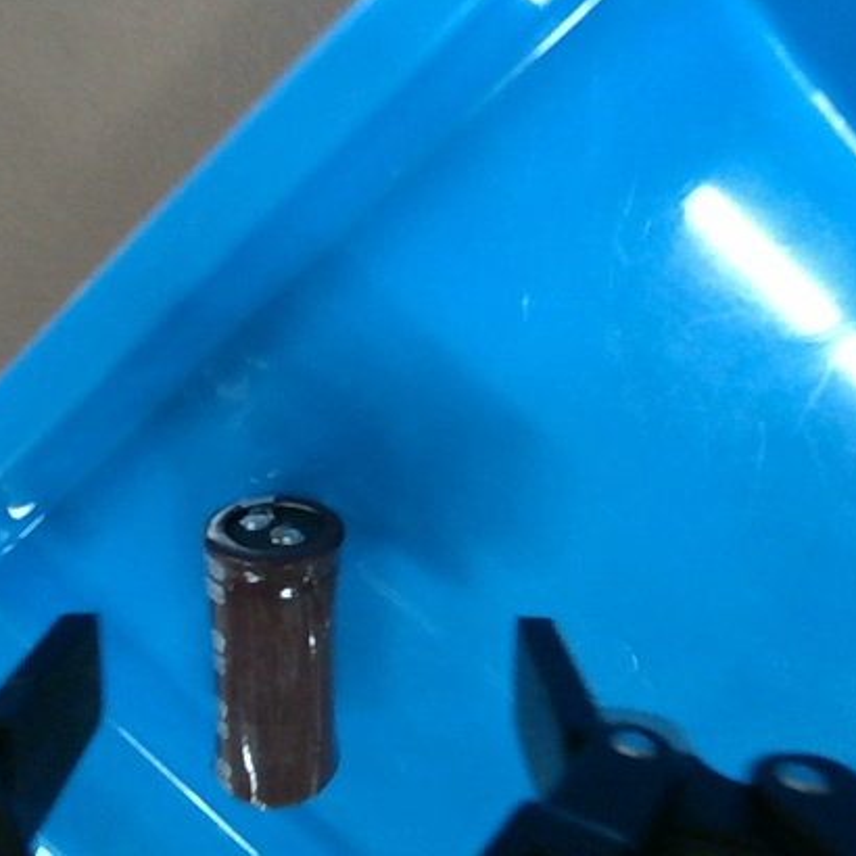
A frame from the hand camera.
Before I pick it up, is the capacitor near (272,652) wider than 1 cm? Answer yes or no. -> Yes
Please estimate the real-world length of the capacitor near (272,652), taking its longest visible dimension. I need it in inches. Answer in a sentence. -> The object referred to as the capacitor near (272,652) is roughly 2.6 in long.
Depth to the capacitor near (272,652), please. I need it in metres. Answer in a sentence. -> The range from the camera to the capacitor near (272,652) is 0.162 m.
